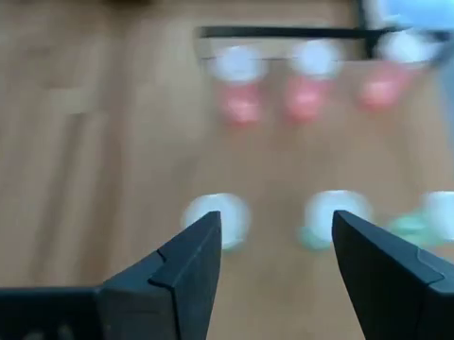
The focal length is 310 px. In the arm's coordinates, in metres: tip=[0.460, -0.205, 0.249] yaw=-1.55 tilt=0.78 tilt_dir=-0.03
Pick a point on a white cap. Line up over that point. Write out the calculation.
White cap: pixel (317, 56)
Where the gripper would land: (261, 261)
Offset right in the image ≈ 0.031 m
Offset up in the image ≈ 0.114 m
Image right, in the arm's axes = (cos(yaw), sin(yaw)) = (cos(-1.55), sin(-1.55)) = (0.021, -1.000)
Image up, in the arm's axes = (-sin(yaw), cos(yaw)) = (1.000, 0.021)
Move = offset right × image right + offset up × image up = 0.031 × (0.021, -1.000) + 0.114 × (1.000, 0.021) = (0.115, -0.029) m
Target = tip + move = (0.460, -0.205) + (0.115, -0.029) = (0.575, -0.234) m
Length of the move = √(0.115² + (-0.029)²) = 0.119 m
Already lined up (within 0.02 m)? 0.119 ≥ 0.02, so no
